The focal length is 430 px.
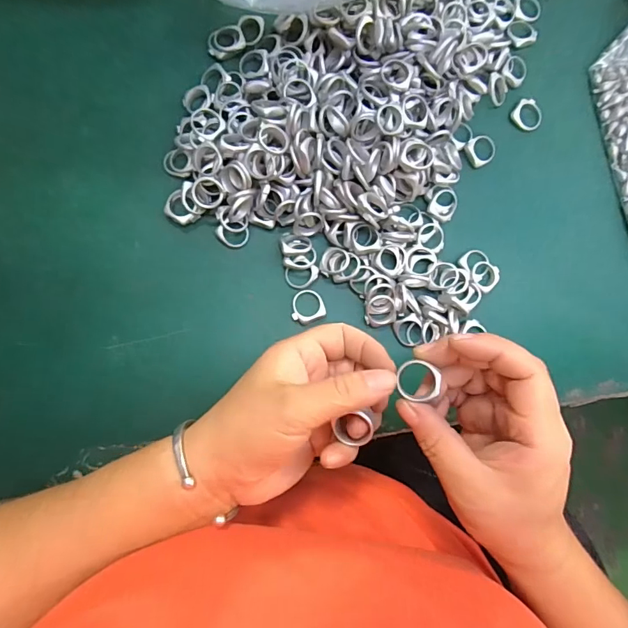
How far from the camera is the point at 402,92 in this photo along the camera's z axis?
296 mm

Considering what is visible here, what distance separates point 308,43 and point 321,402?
0.856 feet

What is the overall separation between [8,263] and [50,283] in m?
0.031

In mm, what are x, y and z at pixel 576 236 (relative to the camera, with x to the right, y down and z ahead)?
(198, -58, 321)

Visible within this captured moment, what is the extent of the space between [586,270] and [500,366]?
16.3 centimetres

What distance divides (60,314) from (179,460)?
0.149 meters

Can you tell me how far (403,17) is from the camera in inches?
11.68

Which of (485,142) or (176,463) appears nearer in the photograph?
(176,463)

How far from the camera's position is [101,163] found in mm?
307

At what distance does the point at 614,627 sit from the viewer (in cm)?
22.6

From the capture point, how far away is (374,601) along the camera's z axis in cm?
20.5

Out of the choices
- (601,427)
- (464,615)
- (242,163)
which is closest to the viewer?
(464,615)

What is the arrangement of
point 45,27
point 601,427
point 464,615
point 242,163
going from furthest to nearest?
point 601,427 → point 45,27 → point 242,163 → point 464,615

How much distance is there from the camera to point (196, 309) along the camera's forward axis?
0.310 m

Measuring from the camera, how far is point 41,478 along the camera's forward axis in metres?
0.289

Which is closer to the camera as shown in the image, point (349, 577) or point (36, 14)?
point (349, 577)

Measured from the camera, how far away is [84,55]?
1.025ft

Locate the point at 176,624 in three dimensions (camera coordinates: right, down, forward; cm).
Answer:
(-5.5, 12.3, 17.6)

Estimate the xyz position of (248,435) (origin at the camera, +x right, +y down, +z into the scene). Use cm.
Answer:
(-3.1, 5.8, 20.9)

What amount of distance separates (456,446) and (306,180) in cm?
19.4

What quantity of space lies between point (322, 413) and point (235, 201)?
156 millimetres

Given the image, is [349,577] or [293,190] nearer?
[349,577]

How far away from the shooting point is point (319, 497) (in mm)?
301
